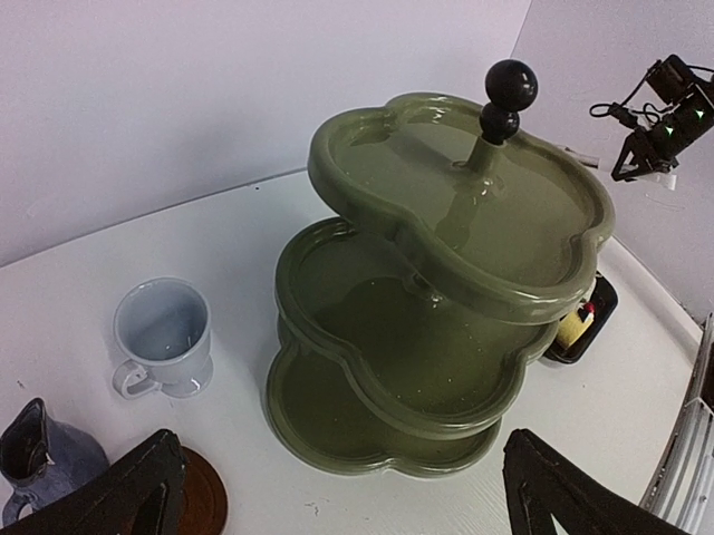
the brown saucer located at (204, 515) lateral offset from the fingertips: 12.0 centimetres to the left.
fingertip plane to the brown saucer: 7.8 centimetres.
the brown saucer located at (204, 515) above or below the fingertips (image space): Below.
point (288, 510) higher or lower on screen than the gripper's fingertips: Lower.
